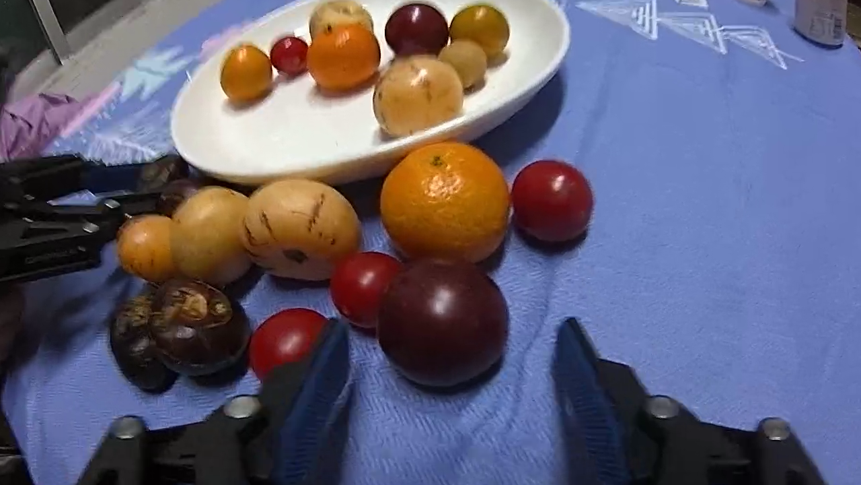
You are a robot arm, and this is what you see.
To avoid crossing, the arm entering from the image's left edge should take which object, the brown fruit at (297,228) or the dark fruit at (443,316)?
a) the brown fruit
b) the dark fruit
a
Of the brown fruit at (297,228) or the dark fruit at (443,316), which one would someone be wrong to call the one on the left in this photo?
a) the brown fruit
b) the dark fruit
b
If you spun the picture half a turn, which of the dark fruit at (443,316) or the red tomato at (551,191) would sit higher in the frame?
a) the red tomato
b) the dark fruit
b
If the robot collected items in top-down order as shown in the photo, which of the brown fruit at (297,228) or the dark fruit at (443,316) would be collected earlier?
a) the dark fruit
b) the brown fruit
b
